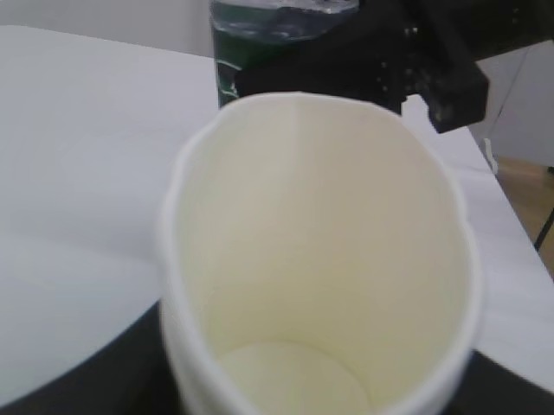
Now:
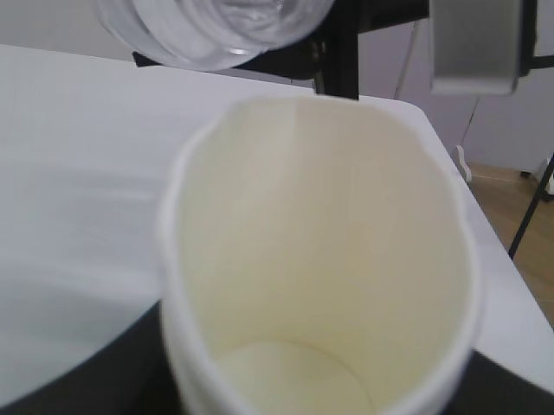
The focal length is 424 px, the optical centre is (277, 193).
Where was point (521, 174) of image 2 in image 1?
[548, 169]
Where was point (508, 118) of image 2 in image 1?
[539, 112]
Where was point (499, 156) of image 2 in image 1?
[528, 150]
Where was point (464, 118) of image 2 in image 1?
[493, 111]
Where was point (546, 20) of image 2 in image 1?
out of view
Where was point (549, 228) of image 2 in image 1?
out of view
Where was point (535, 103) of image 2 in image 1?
out of view
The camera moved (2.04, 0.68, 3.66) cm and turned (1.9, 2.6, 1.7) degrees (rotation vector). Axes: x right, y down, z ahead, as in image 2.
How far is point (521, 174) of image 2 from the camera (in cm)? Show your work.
Same point in image 1: (548, 169)
Lens distortion: small
With the camera's turn undone = (548, 169) rotated by (-1.9, -2.6, -1.7) degrees = (521, 176)
Parallax in y = 176 - 174 = 2 px, too small to triangulate
Depth by eye: about 167.0 cm
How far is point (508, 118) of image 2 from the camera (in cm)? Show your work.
Same point in image 1: (539, 112)
Lens distortion: small
With the camera's turn undone = (539, 112) rotated by (-1.9, -2.6, -1.7) degrees = (509, 121)
Parallax in y = 121 - 118 = 3 px, too small to triangulate
Depth by eye: about 152.8 cm
